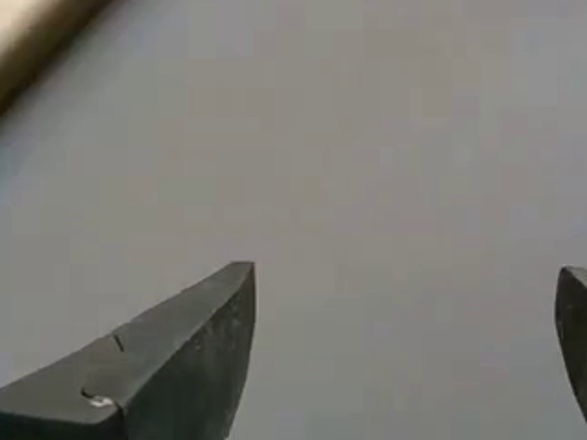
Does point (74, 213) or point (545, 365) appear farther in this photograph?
point (74, 213)

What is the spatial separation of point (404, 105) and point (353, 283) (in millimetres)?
98

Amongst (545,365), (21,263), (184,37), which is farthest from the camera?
(184,37)

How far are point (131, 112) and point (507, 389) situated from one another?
9.04 inches

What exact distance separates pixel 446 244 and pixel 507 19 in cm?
13.7

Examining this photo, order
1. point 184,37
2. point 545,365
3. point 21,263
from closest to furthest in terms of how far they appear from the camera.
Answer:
point 545,365, point 21,263, point 184,37

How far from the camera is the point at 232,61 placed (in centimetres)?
32.1

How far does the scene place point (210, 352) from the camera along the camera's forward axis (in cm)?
9.6

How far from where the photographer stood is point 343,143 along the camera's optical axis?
30.3cm

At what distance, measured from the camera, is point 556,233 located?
0.283 m

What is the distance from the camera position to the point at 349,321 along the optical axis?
0.277 meters

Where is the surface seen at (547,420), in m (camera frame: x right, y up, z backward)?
(0.113, -0.089, -0.259)

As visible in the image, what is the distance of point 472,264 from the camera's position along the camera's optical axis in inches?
11.07

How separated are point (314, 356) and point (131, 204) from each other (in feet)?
0.383

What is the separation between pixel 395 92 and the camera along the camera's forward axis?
1.018 feet

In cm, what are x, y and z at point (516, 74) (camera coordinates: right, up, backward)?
(12.1, 7.9, -31.0)

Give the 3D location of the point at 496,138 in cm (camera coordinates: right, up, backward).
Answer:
(10.5, 4.2, -30.0)

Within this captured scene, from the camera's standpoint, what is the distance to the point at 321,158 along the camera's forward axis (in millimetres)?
302

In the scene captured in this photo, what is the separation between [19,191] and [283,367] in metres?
0.158

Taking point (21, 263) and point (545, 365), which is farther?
point (21, 263)

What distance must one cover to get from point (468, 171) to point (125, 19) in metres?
0.205

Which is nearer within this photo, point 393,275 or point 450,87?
point 393,275

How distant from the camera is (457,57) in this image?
0.314m
